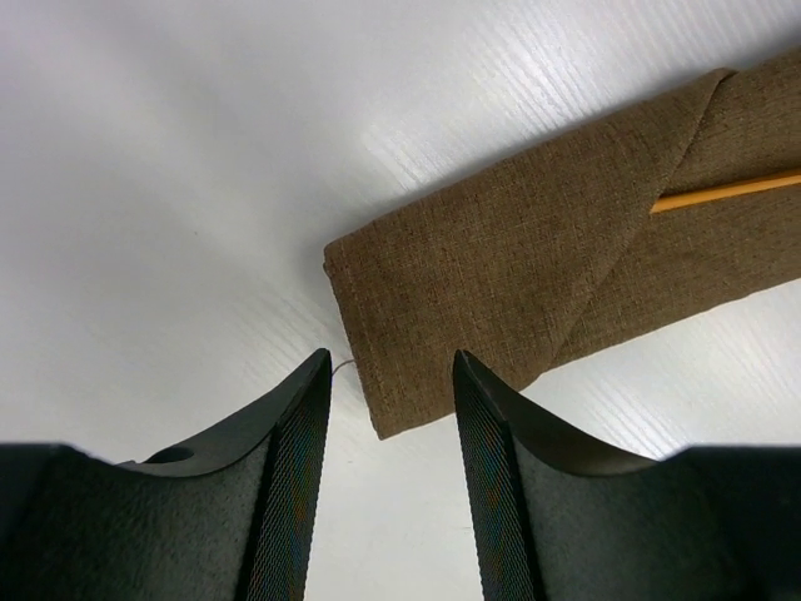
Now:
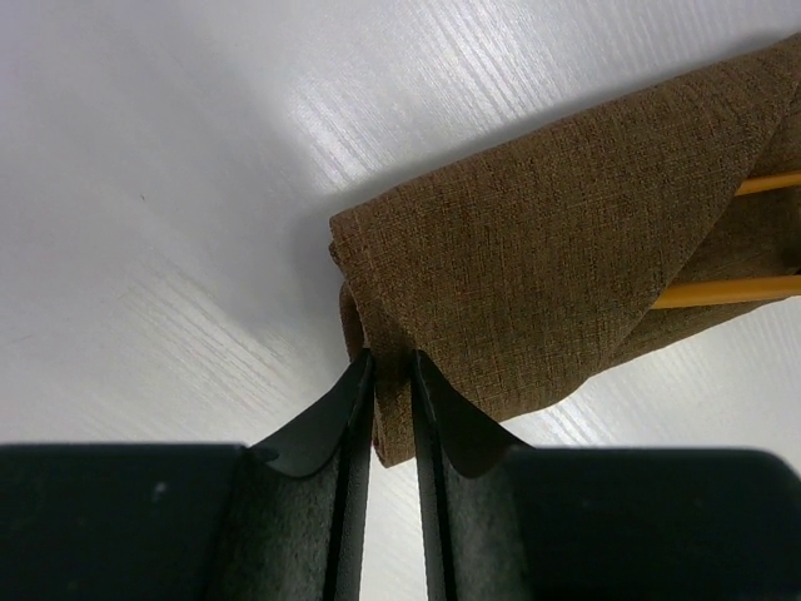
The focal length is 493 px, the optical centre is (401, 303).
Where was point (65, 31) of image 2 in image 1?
[145, 132]
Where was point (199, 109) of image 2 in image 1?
[229, 174]
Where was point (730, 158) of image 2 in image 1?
[645, 182]
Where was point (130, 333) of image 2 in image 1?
[187, 334]
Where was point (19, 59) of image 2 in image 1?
[118, 152]
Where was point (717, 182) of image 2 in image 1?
[635, 202]
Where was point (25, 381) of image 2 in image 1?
[118, 368]
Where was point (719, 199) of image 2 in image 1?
[638, 216]
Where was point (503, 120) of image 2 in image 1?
[458, 164]
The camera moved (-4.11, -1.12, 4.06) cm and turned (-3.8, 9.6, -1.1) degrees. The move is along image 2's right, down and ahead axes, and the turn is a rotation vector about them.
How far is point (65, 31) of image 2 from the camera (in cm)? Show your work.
Match in image 1: (145, 132)
Lens distortion: small
Without the rotation = (145, 132) rotated by (3.8, -9.6, 1.1) degrees = (24, 66)
Disparity in x = 24 - 65 = -41 px
Pixels from centre = 24 - 401 = -377 px
Depth = (focal length * move right - pixels from centre * move ahead) / disparity = (493 * (-4.11) - (-377) * 4.06) / (-41) = (-2026.23 - (-1530.62)) / (-41) = -495.61 / (-41) = 12.1 cm
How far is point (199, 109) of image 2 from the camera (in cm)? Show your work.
Match in image 1: (229, 174)
Lens distortion: small
Without the rotation = (229, 174) rotated by (3.8, -9.6, 1.1) degrees = (128, 122)
Disparity in x = 128 - 199 = -71 px
Pixels from centre = 128 - 401 = -273 px
Depth = (focal length * move right - pixels from centre * move ahead) / disparity = (493 * (-4.11) - (-273) * 4.06) / (-71) = (-2026.23 - (-1108.38)) / (-71) = -917.85 / (-71) = 12.9 cm
